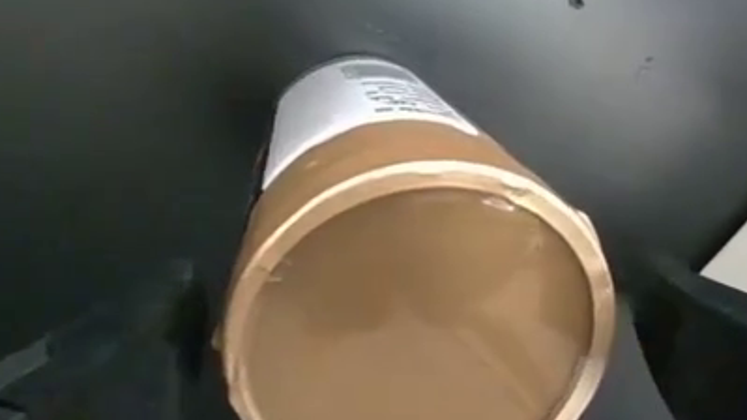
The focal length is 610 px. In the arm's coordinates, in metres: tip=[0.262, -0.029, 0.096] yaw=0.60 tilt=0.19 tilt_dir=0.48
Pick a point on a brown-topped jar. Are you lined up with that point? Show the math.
Brown-topped jar: pixel (416, 334)
Spot straight below the gripper: (421, 291)
Offset right in the image ≈ -0.004 m
Offset up in the image ≈ 0.000 m
Image right, in the arm's axes = (cos(yaw), sin(yaw)) = (cos(0.60), sin(0.60)) = (0.825, 0.565)
Image up, in the arm's axes = (-sin(yaw), cos(yaw)) = (-0.565, 0.825)
Move = offset right × image right + offset up × image up = -0.004 × (0.825, 0.565) + 0.000 × (-0.565, 0.825) = (-0.003, -0.002) m
New position = tip + move = (0.262, -0.029) + (-0.003, -0.002) = (0.259, -0.031) m
Length of the move = √((-0.003)² + (-0.002)²) = 0.004 m
Lined up (within 0.02 m)? 0.004 < 0.02, so yes
